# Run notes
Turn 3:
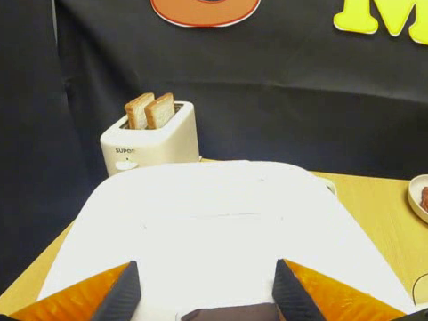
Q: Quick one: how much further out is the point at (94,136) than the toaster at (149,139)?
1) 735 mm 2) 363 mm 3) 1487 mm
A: 2
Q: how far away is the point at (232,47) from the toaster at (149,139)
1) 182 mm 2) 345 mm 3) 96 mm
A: 2
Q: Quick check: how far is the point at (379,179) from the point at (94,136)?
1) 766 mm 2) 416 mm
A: 1
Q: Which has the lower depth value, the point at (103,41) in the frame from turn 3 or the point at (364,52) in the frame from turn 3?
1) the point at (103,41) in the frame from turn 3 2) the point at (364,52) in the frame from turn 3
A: 2
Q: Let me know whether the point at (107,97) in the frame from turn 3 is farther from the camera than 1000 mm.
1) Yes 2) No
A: 2
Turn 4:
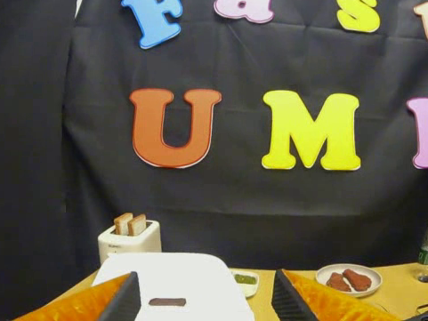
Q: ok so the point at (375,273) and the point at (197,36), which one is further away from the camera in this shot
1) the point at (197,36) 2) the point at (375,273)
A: 1
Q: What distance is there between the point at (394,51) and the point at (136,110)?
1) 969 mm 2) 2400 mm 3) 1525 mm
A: 1
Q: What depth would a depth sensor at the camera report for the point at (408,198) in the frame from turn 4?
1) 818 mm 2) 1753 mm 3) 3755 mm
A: 1
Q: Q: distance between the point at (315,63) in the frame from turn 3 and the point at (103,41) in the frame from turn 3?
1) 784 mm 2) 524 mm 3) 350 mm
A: 2
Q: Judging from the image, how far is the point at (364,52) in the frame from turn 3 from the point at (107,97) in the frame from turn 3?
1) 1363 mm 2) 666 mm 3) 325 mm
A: 2
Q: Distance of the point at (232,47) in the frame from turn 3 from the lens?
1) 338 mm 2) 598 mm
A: 2
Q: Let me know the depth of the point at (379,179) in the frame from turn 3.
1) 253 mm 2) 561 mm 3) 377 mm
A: 2
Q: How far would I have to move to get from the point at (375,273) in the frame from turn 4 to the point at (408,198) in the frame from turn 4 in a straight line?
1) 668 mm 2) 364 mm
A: 2
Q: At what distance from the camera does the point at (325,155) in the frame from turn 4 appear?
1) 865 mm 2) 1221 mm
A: 1
